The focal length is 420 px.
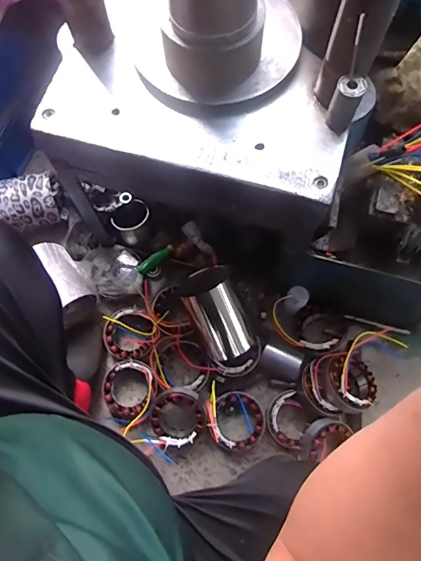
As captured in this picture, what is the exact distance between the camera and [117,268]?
976 mm

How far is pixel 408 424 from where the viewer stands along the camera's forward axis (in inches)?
11.59

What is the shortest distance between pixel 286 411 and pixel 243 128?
60.2 cm

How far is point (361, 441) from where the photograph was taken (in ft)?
1.088

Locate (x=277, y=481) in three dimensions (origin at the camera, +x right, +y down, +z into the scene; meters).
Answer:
(0.080, 0.241, 0.505)

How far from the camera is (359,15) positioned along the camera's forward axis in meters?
0.489

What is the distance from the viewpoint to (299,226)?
706 millimetres

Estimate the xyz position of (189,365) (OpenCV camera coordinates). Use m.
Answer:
(-0.046, 0.186, 0.920)

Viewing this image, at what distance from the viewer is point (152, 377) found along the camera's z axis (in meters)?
0.887

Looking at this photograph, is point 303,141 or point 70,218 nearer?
point 303,141

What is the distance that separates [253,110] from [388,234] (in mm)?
293

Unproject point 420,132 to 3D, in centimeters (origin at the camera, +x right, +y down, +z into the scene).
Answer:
(32.7, -23.2, 66.0)

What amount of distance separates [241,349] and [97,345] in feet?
1.033

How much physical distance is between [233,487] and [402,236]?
0.459 m

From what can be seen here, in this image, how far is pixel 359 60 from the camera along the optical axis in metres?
0.553

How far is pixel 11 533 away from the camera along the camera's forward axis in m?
0.281

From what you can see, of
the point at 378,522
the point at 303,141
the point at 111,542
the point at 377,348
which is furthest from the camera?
the point at 377,348

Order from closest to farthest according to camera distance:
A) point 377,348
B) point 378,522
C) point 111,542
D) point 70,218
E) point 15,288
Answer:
point 378,522 < point 111,542 < point 15,288 < point 377,348 < point 70,218

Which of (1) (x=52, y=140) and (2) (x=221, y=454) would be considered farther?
(2) (x=221, y=454)

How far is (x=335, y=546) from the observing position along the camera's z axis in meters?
0.317

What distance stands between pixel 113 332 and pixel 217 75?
0.592 m

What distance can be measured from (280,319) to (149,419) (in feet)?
1.184

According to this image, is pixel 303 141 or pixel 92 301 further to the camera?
pixel 92 301
